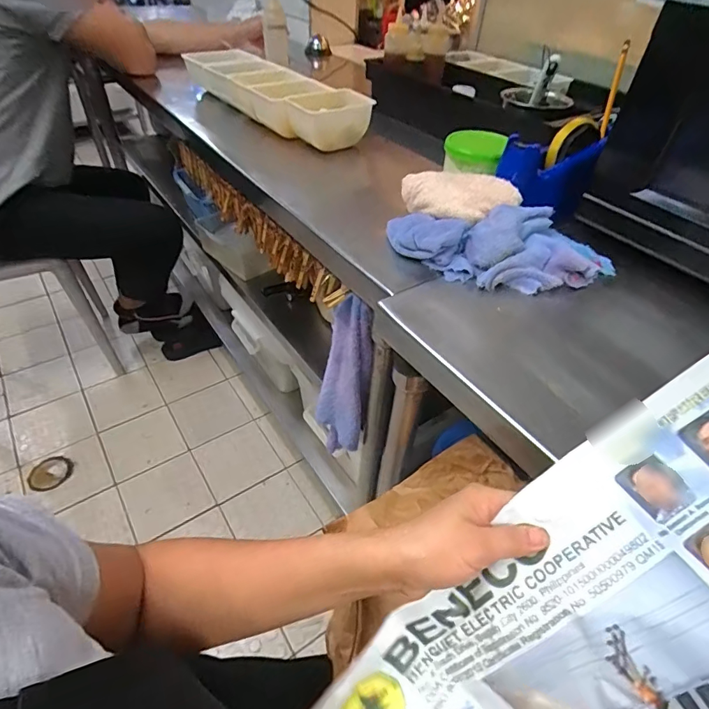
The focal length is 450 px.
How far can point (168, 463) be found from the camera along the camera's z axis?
1.319 metres

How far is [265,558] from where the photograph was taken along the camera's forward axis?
33.0 centimetres

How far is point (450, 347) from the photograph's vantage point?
0.565 metres

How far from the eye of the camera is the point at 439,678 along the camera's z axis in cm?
32.6

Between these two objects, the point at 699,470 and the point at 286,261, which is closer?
the point at 699,470

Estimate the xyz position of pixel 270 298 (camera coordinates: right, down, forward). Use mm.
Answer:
(-195, -130, 1045)

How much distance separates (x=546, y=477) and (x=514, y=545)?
0.053 metres

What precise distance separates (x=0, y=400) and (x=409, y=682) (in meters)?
1.676

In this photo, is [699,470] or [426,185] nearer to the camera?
[699,470]

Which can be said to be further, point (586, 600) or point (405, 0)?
point (405, 0)

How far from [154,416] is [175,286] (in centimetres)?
62.7

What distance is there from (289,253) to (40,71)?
33.16 inches

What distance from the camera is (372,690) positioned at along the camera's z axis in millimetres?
318

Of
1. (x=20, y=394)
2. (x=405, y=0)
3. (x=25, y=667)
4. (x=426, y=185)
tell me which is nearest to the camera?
(x=25, y=667)

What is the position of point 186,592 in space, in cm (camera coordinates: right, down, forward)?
(-12.3, 17.4, 33.0)

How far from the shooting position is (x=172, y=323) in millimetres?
1660

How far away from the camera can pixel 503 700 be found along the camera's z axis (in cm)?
31.7

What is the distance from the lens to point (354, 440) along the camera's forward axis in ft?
2.451

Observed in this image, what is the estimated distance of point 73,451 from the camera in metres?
1.332

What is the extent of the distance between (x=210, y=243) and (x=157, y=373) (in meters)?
0.669

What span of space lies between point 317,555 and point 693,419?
27.0cm

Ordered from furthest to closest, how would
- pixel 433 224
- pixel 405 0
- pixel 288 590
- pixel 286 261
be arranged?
pixel 405 0, pixel 286 261, pixel 433 224, pixel 288 590

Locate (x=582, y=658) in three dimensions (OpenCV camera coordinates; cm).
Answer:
(14.6, 19.5, 28.8)
